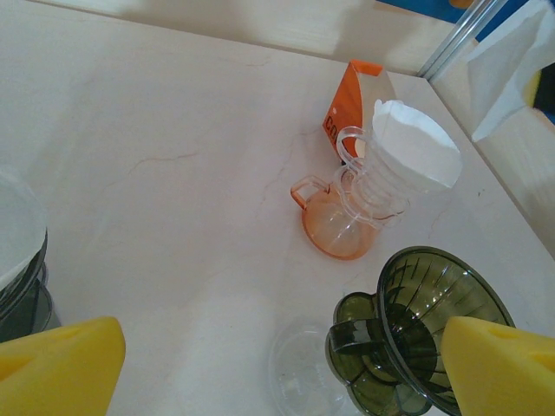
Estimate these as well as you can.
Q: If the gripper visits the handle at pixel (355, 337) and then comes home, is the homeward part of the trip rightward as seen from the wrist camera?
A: No.
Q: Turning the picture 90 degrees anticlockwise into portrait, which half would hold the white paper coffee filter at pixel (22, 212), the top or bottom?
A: Bottom.
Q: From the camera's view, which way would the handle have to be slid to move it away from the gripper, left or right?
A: Right.
